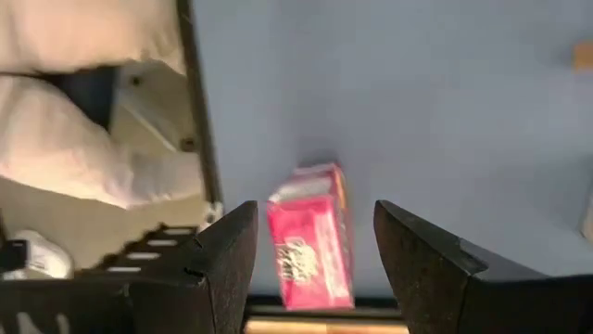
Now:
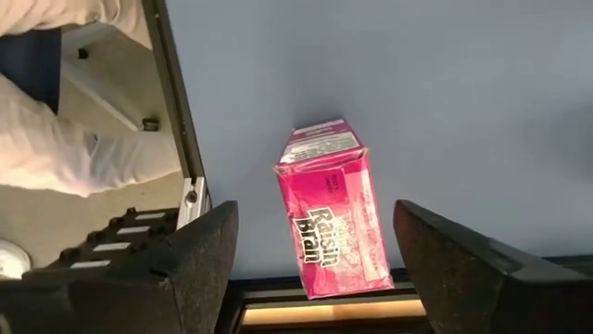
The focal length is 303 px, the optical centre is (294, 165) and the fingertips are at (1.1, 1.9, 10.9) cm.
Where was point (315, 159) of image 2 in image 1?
[295, 199]
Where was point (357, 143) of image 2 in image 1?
[329, 189]
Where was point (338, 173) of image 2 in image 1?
[311, 212]
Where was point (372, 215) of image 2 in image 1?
[335, 247]
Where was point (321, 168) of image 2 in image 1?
[298, 207]
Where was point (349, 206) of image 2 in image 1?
[318, 238]
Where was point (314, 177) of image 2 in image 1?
[293, 214]
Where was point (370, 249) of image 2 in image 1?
[332, 273]
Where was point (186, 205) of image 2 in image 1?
[204, 225]
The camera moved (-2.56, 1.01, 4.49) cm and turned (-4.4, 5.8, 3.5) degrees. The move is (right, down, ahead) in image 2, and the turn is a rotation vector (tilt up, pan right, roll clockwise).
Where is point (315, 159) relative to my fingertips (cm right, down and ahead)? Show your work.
Same point in image 1: (295, 199)
Lens distortion: small
With the camera's turn undone = (295, 199) rotated by (4.4, -5.8, -3.5) degrees = (266, 177)
Disparity in x = 266 - 315 = -49 px
Pixels from centre = 266 - 294 = -28 px
Depth = (focal length * move right - pixels from centre * move ahead) / disparity = (303 * (-2.56) - (-28) * 4.49) / (-49) = (-775.68 - (-125.72)) / (-49) = -649.96 / (-49) = 13.3 cm
Right of the camera = (x - centre x) * depth / focal length = (315 - 294) * 13.3 / 303 = 0.9 cm
Down from the camera = (y - centre y) * depth / focal length = (159 - 165) * 13.3 / 303 = -0.3 cm
Offset = (right, down, depth) - fingertips = (0.9, -0.3, 13.3) - (1.1, 1.9, 10.9) = (-0.2, -2.2, 2.4) cm
Is that point where the fingertips would close? no
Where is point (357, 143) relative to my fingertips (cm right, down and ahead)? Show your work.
Same point in image 1: (329, 189)
Lens distortion: small
With the camera's turn undone = (329, 189) rotated by (4.4, -5.8, -3.5) degrees = (299, 164)
Disparity in x = 299 - 357 = -58 px
Pixels from centre = 299 - 294 = 5 px
Depth = (focal length * move right - pixels from centre * move ahead) / disparity = (303 * (-2.56) - 5 * 4.49) / (-58) = (-775.68 - 22.45) / (-58) = -798.13 / (-58) = 13.8 cm
Right of the camera = (x - centre x) * depth / focal length = (357 - 294) * 13.8 / 303 = 2.9 cm
Down from the camera = (y - centre y) * depth / focal length = (143 - 165) * 13.8 / 303 = -1.0 cm
Offset = (right, down, depth) - fingertips = (2.9, -1.0, 13.8) - (1.1, 1.9, 10.9) = (1.8, -2.9, 2.9) cm
Is that point where the fingertips would close? no
